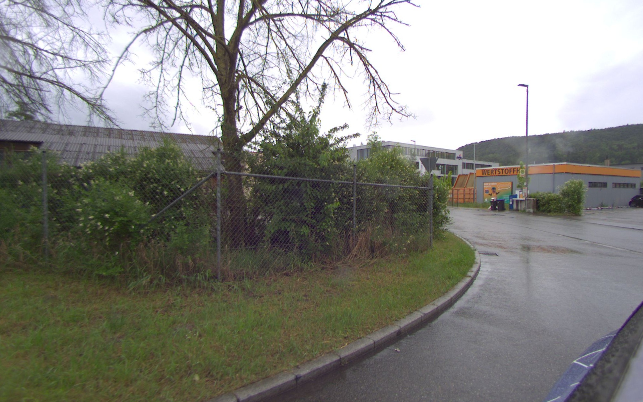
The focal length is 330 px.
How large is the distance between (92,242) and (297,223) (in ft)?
11.6

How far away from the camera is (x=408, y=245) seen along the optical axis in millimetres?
8328

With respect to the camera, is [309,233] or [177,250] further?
[309,233]

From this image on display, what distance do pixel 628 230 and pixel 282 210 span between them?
15451 mm

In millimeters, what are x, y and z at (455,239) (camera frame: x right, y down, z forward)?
(4798, 1404, 11483)

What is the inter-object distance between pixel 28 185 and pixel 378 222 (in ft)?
23.4

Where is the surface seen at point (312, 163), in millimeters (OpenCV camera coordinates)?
(-80, -589, 6118)

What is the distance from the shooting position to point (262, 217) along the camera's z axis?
726 cm

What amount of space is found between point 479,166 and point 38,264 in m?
45.3

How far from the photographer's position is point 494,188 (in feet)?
135

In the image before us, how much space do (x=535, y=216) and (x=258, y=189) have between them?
2242 centimetres

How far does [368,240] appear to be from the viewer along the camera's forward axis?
23.6ft

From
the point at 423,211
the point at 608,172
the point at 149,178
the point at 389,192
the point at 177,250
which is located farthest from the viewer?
the point at 608,172

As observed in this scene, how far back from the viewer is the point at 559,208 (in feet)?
81.3

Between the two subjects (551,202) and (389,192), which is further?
(551,202)

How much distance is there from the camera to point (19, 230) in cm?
613

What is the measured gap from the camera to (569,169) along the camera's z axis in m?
34.1

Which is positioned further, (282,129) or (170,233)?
(282,129)

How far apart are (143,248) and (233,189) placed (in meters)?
2.01

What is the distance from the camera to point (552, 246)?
1028 centimetres

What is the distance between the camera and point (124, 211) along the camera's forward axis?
16.6 feet

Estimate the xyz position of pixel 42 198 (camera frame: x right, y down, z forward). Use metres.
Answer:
(-5.22, 0.02, 6.31)

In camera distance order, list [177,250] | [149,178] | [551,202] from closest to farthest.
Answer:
[177,250], [149,178], [551,202]
